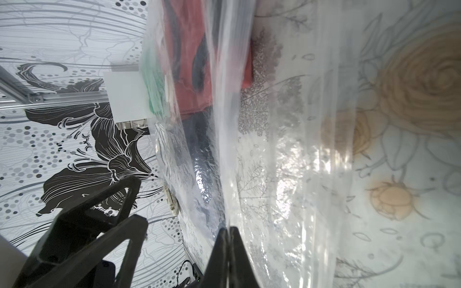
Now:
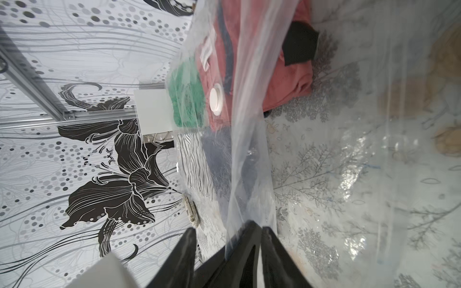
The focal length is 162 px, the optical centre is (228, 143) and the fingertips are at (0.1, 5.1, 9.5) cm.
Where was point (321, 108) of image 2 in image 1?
[266, 125]
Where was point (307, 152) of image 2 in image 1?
[255, 170]
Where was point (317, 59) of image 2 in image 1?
[262, 65]
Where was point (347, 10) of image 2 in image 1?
[291, 5]
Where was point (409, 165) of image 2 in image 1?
[344, 213]
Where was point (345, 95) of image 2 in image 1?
[288, 116]
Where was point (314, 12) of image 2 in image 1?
[261, 4]
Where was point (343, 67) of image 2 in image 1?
[286, 81]
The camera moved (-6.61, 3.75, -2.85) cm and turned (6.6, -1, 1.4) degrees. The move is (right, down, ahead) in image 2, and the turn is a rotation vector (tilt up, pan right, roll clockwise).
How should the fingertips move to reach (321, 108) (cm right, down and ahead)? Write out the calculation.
Match in image 1: (266, 125)
Lens distortion: small
Without the rotation = (266, 125) rotated by (-6.6, 1, -1.4) degrees = (269, 143)
Disparity in x = 269 − 321 = -52 px
Pixels from centre = 269 − 228 = 41 px
Depth = (focal length × move right − pixels from centre × move ahead) / disparity = (162 × (-6.61) − 41 × (-2.85)) / (-52) = (-1070.82 − (-116.85)) / (-52) = -953.97 / (-52) = 18.3 cm
Right of the camera ≈ 10.6 cm
Down from the camera ≈ -3.7 cm
From the fingertips = (right, down, depth) − fingertips = (10.6, -3.7, 18.3) − (0.1, 5.1, 9.5) = (10.5, -8.8, 8.8) cm
If I closed now, would that point be between the fingertips? no
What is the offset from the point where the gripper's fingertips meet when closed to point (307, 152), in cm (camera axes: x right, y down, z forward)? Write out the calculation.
Match in image 1: (255, 170)
Lens distortion: small
Without the rotation = (255, 170) rotated by (-6.6, 1, -1.4) degrees = (260, 189)
Disparity in x = 260 − 307 = -47 px
Pixels from centre = 260 − 228 = 32 px
Depth = (focal length × move right − pixels from centre × move ahead) / disparity = (162 × (-6.61) − 32 × (-2.85)) / (-47) = (-1070.82 − (-91.2)) / (-47) = -979.62 / (-47) = 20.8 cm
Right of the camera = (x − centre x) × depth / focal length = (307 − 228) × 20.8 / 162 = 10.1 cm
Down from the camera = (y − centre y) × depth / focal length = (152 − 143) × 20.8 / 162 = 1.2 cm
From the fingertips = (right, down, depth) − fingertips = (10.1, 1.2, 20.8) − (0.1, 5.1, 9.5) = (10.0, -3.9, 11.3) cm
If I closed now, would that point be between the fingertips? no
